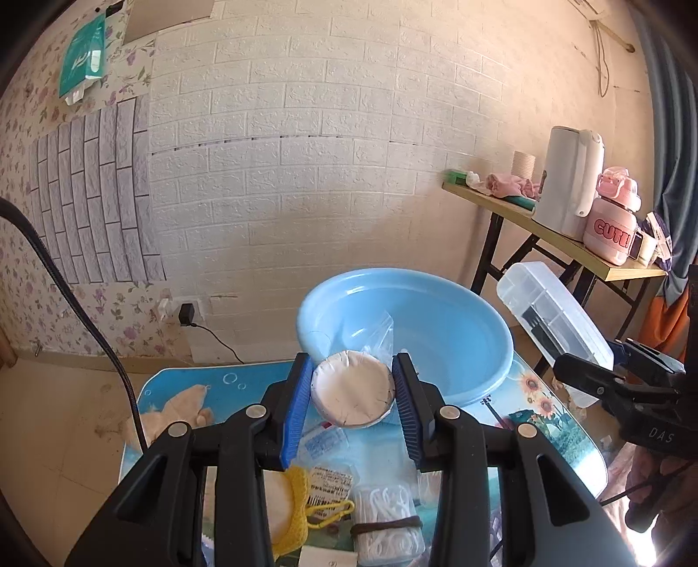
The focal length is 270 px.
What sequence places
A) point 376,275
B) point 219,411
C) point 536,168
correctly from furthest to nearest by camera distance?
point 536,168 > point 376,275 > point 219,411

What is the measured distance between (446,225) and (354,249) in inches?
12.75

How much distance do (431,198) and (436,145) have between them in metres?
0.172

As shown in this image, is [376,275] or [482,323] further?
[376,275]

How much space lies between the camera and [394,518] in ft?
0.518

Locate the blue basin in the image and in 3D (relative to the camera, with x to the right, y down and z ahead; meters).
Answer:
(436,314), at (0.131, 0.035, 0.392)

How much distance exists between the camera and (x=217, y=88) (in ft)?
1.560

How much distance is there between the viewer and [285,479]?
16.3cm

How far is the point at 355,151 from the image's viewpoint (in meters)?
0.660

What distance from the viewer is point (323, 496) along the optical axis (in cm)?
17.4

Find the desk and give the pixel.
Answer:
[580,441]

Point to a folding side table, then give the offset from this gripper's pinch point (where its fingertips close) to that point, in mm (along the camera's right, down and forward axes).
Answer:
(567, 244), offset (394, -121, 231)

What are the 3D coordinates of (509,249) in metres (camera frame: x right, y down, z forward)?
(0.642, -0.169, 0.933)

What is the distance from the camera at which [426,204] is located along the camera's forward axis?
2.578ft

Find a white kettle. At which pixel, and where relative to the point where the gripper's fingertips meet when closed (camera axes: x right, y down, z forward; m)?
[567, 183], offset (0.401, -0.234, 0.212)

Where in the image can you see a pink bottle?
(611, 222)

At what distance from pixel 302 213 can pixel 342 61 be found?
455mm

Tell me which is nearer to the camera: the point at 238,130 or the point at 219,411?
the point at 219,411

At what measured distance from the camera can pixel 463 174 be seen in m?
0.696

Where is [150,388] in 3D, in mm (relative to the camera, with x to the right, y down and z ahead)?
(-275, 134, 274)

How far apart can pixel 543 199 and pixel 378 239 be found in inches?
19.94

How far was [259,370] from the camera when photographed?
1.106ft
